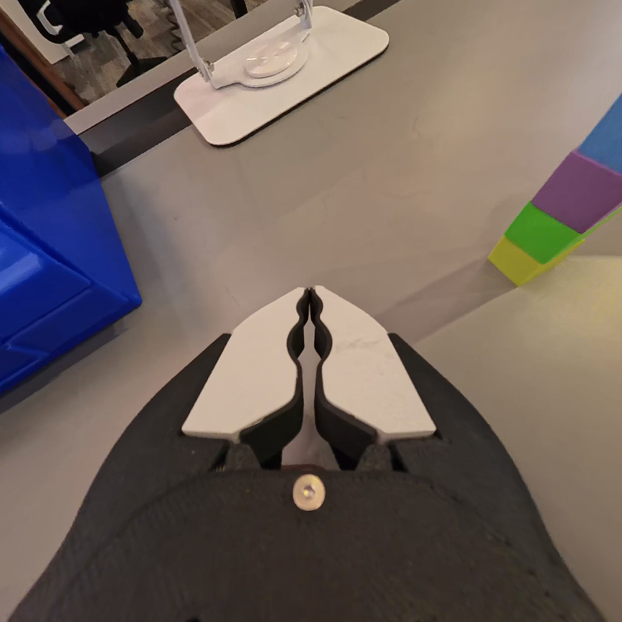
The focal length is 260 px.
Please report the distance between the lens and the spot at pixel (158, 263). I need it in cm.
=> approx. 22.4 centimetres
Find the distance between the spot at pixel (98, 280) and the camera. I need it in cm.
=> approx. 15.8 centimetres
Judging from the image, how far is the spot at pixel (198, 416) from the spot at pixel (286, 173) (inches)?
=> approx. 8.9 inches
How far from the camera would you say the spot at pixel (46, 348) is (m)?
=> approx. 0.171 metres
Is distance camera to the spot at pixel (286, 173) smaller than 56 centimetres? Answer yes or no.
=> yes
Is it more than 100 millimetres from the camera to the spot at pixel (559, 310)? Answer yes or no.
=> yes
